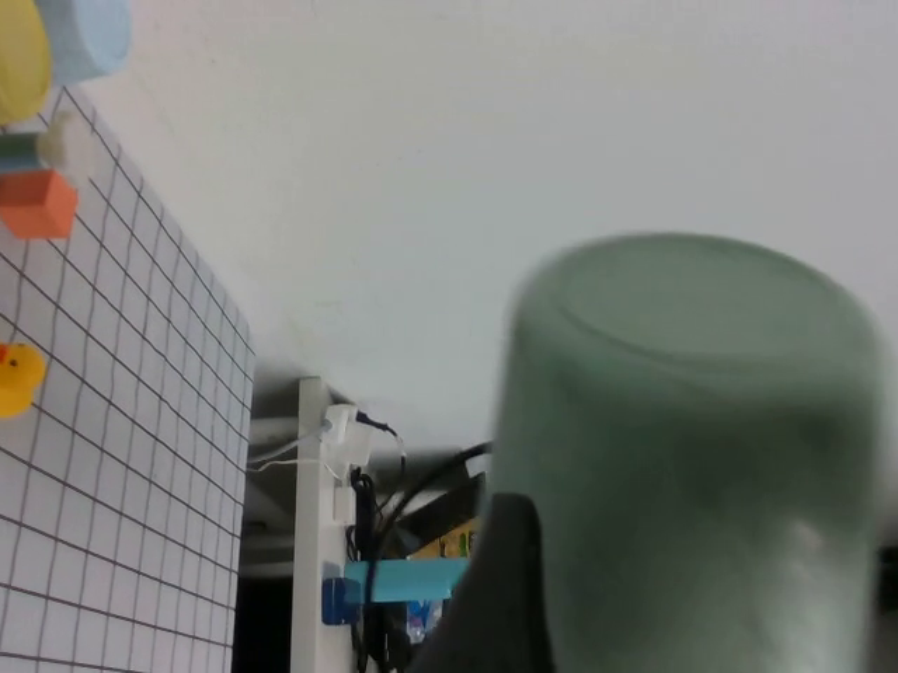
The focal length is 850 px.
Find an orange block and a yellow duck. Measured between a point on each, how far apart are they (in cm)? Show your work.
Orange block: at (38, 202), depth ≈ 59.2 cm
Yellow duck: at (23, 368), depth ≈ 55.9 cm
Difference in the image plane ≈ 11.3 cm
Depth difference = 59.2 − 55.9 = 3.3 cm
Distance = √(difference in the image plane² + depth difference²) = √(11.3² + 3.3²) = 11.8 cm
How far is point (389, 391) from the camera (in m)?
1.296
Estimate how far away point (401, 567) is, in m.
1.416
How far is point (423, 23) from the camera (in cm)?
65.9
